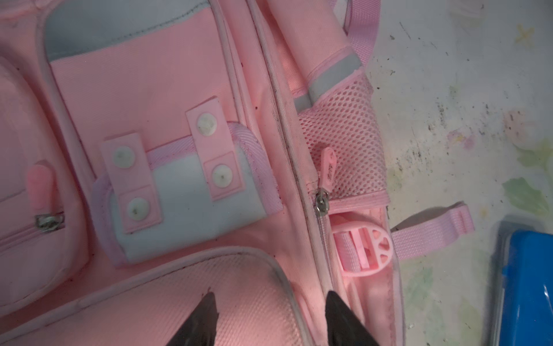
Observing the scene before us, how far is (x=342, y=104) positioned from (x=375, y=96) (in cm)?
8.9

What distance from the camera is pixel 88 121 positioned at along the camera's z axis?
0.411ft

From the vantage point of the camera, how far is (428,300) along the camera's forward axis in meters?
0.184

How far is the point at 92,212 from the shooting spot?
12.4 centimetres

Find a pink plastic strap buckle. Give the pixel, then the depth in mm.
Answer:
[363, 248], 128 mm

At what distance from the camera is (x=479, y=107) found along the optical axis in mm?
192

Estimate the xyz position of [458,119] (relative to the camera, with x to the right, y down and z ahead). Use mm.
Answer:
(187, -64, 191)

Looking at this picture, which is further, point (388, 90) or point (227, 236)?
point (388, 90)

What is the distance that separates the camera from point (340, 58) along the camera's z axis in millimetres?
122

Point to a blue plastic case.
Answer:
(529,285)

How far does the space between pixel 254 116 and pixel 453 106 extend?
20.4cm

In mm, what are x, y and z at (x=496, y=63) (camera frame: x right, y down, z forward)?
(227, -118, 195)

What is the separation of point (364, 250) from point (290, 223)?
0.052 m

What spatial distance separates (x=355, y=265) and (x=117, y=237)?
15.8 cm

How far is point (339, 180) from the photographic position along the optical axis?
137mm

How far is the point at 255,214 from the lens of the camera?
0.126 m

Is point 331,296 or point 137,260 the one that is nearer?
point 331,296

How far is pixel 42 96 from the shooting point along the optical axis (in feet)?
0.412

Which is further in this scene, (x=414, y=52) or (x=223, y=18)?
(x=414, y=52)
